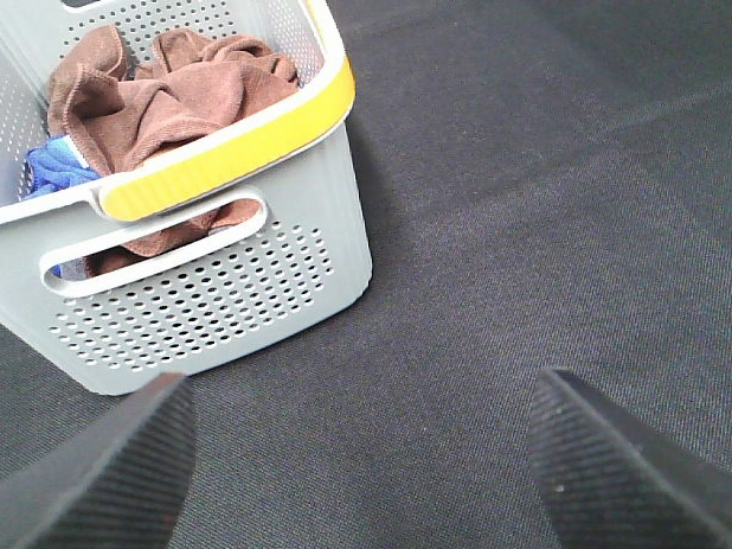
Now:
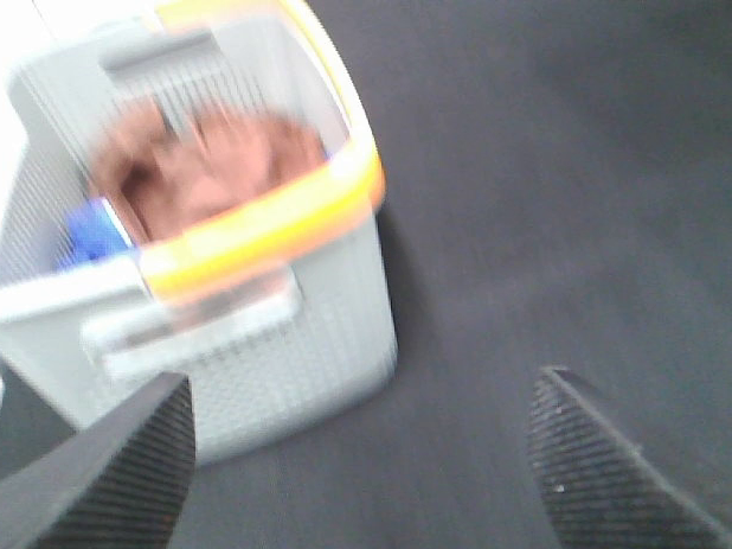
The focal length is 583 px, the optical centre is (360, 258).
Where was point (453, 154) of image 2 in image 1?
[432, 77]
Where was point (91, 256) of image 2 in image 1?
[53, 190]
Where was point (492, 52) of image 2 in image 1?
out of view
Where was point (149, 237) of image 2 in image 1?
[112, 169]
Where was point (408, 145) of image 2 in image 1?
[385, 68]
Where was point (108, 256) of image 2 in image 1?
[69, 187]
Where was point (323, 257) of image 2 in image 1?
[293, 180]
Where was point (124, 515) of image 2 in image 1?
on the gripper
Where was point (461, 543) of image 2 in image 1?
[439, 465]
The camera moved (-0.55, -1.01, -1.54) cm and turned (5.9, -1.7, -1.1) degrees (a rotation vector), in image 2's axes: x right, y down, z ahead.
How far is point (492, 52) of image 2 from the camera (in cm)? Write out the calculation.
In image 1: out of view, so can't triangulate
Depth by eye ≈ 75.3 cm
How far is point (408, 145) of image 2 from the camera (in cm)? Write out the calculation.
In image 1: (385, 68)
Lens distortion: small
Corrected for the turn = (385, 68) rotated by (-5.9, 1.7, 1.1) degrees = (404, 133)
Disparity in y = 133 - 145 = -12 px
Pixels from centre = 133 - 258 = -125 px
Depth = (focal length × move down - pixels from centre × move ahead) / disparity = (583 × (-1.01) - (-125) × (-1.54)) / (-12) = (-588.83 - 192.5) / (-12) = -781.33 / (-12) = 65.1 cm
